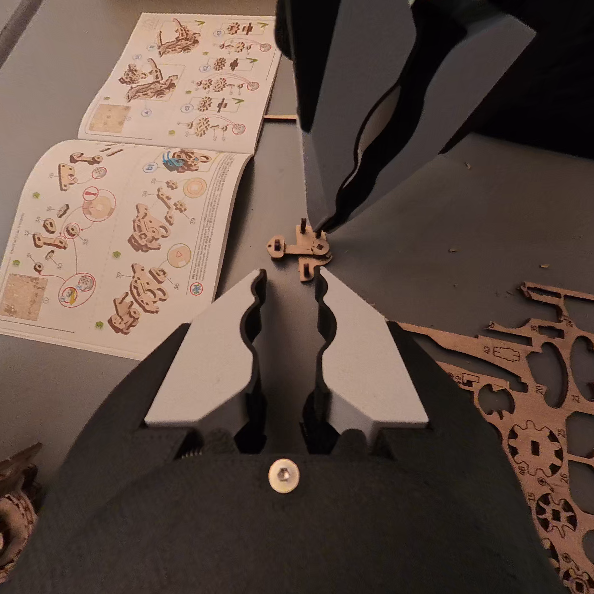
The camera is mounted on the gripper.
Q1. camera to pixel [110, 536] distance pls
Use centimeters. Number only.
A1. 4.3

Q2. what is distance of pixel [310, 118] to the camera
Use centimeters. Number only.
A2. 8.9

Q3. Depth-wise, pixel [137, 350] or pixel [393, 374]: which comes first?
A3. pixel [393, 374]

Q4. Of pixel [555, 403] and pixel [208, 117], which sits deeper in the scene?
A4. pixel [208, 117]

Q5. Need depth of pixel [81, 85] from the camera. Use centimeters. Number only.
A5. 21.6

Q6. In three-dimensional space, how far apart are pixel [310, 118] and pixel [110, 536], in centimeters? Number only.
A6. 11.6

